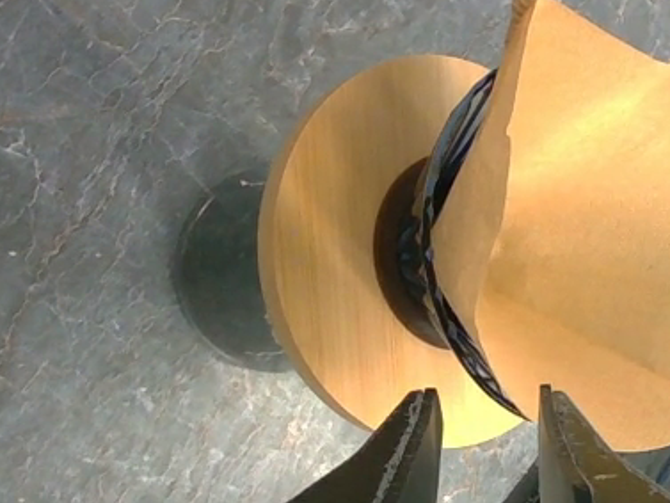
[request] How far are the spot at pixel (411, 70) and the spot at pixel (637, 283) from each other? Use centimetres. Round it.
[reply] approx. 9 centimetres
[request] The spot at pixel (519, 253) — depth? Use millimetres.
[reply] approx. 212 millimetres
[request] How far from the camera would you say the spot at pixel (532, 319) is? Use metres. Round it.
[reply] approx. 0.21 metres
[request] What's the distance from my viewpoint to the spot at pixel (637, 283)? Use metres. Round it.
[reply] approx. 0.20 metres
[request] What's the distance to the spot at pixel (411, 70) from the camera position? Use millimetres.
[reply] approx. 231 millimetres
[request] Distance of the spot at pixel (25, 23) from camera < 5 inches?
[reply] nope
